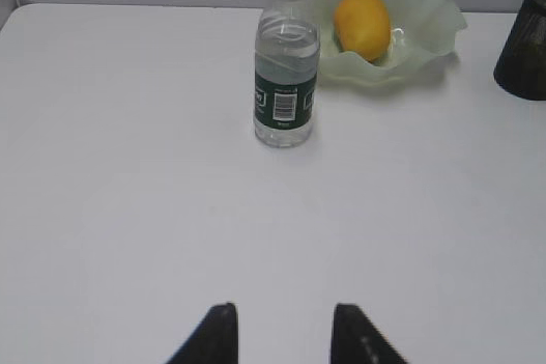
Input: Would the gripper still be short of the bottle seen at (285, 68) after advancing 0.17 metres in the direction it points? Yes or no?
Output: yes
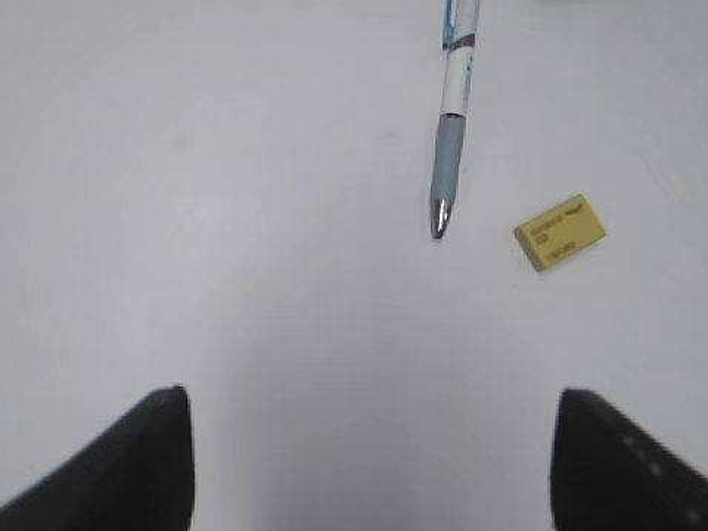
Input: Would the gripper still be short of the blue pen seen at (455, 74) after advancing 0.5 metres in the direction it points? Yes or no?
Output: no
